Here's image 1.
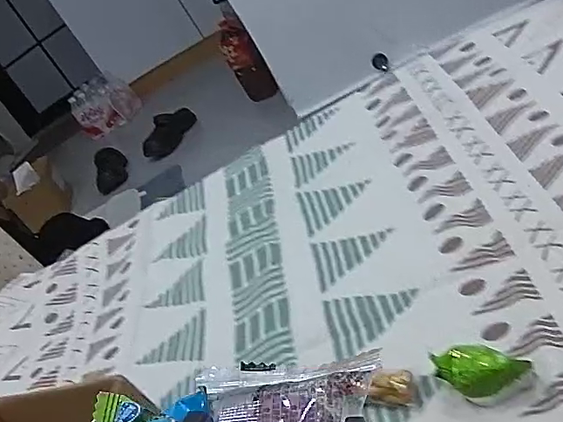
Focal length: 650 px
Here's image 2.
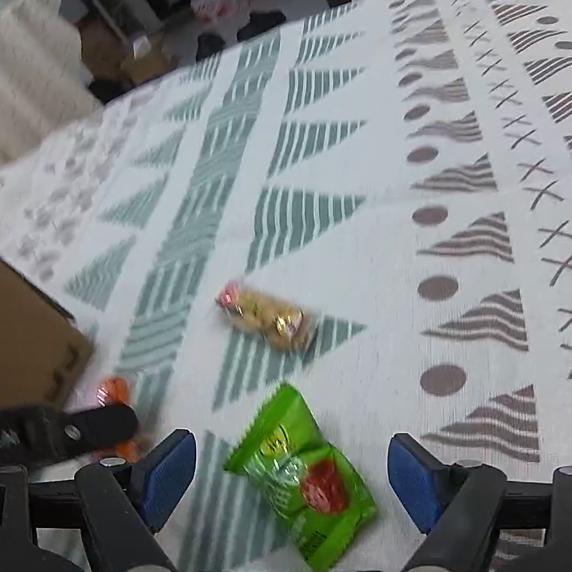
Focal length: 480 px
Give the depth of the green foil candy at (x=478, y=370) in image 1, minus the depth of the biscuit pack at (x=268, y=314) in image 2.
118 mm

